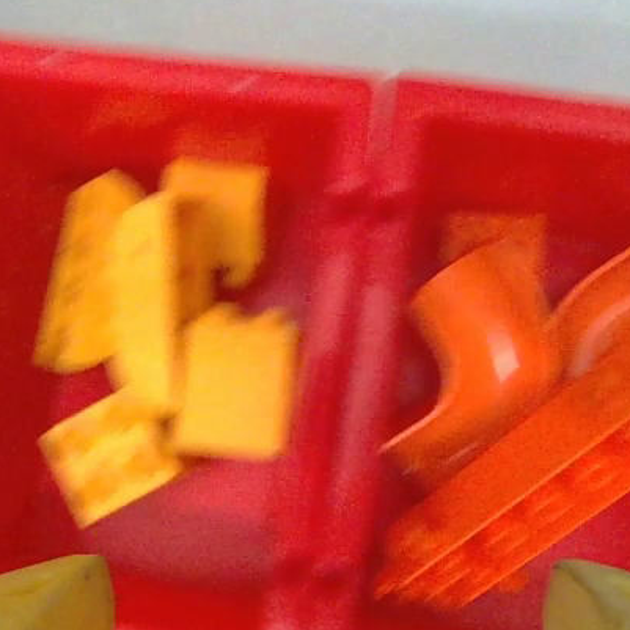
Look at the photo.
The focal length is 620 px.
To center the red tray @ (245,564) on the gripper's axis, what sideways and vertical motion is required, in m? Left 0.029 metres / down 0.090 metres
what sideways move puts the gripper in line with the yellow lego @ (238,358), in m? Left 0.026 metres
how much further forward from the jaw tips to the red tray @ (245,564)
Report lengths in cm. 9.6 centimetres
